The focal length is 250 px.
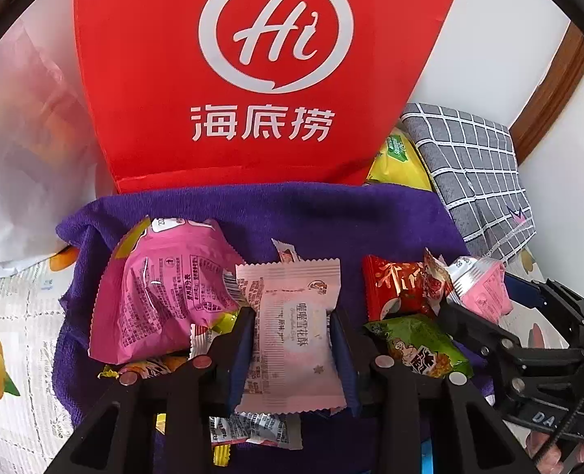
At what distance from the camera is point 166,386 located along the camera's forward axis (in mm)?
65

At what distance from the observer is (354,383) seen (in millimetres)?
66

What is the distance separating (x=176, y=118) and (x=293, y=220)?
122 millimetres

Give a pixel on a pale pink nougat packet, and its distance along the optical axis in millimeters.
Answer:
[292, 322], 106 millimeters

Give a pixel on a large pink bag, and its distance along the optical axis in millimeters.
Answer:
(161, 289), 111 millimeters

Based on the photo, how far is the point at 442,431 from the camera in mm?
45

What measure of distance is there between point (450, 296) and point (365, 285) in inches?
3.12

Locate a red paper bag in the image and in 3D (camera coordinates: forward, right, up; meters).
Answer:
(255, 82), at (0.124, -0.021, 0.090)

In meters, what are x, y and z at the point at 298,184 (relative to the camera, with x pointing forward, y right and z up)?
(0.199, 0.005, 0.043)

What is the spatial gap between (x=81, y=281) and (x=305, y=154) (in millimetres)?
182

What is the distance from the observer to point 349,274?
0.645ft

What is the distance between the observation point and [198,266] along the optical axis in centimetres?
12.2

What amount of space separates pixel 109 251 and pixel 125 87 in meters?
0.12

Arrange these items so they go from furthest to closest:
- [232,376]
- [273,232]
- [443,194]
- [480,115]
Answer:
1. [480,115]
2. [443,194]
3. [273,232]
4. [232,376]

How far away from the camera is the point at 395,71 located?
133 millimetres

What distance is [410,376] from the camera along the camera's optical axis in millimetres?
65

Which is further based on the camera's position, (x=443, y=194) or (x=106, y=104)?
(x=443, y=194)

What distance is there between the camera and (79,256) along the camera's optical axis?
0.13 meters

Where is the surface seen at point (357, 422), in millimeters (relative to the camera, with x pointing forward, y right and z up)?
(131, 45, -125)

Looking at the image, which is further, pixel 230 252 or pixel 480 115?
pixel 480 115

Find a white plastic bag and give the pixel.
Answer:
(23, 151)

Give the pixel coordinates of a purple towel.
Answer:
[337,221]

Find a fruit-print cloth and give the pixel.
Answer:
[7,334]
